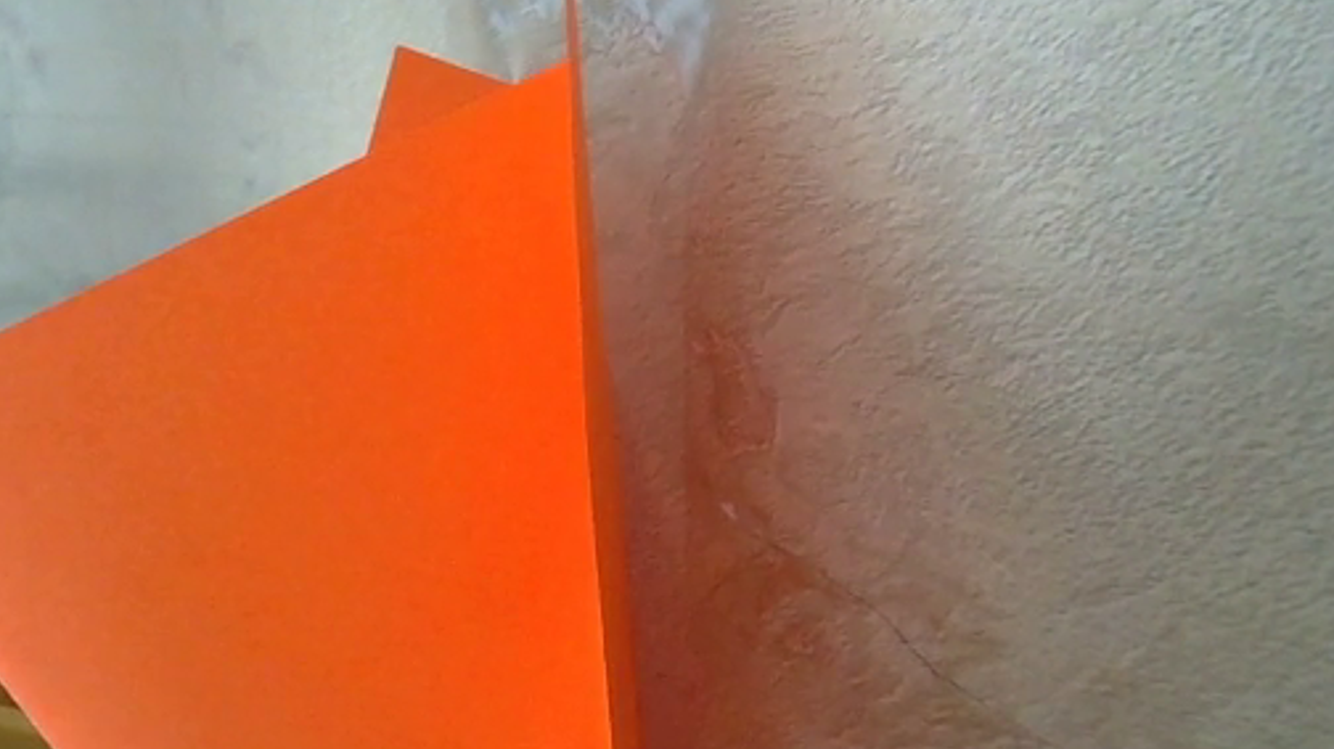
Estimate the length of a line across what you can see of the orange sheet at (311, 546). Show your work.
Actual span ≈ 7.3 cm
Edge pixels: (36, 720), (602, 363)
Apparent span = sqrt((602 - 36)^2 + (720 - 363)^2) = 669 px
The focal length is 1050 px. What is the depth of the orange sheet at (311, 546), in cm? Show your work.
Depth = focal length * actual span / apparent span = 1050 * 7.3 / 669 = 11.5 cm
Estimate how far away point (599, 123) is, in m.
0.119
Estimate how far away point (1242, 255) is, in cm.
7.1
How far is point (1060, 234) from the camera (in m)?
0.081
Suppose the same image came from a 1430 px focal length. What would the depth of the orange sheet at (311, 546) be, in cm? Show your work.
Depth = focal length * actual span / apparent span = 1430 * 7.3 / 669 = 15.6 cm
